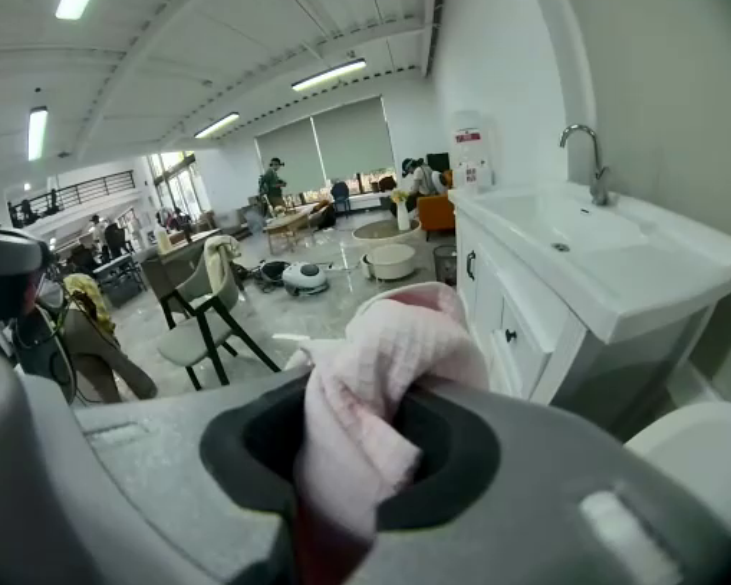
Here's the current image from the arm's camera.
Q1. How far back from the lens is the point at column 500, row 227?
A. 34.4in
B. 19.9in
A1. B

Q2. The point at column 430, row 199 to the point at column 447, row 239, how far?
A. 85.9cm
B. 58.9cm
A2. B

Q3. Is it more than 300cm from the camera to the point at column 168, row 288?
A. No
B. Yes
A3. A

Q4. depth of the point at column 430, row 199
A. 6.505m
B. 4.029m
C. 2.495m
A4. C

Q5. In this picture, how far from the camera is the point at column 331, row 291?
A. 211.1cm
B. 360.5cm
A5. A

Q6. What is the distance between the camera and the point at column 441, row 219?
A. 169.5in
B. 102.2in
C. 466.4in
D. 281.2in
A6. B

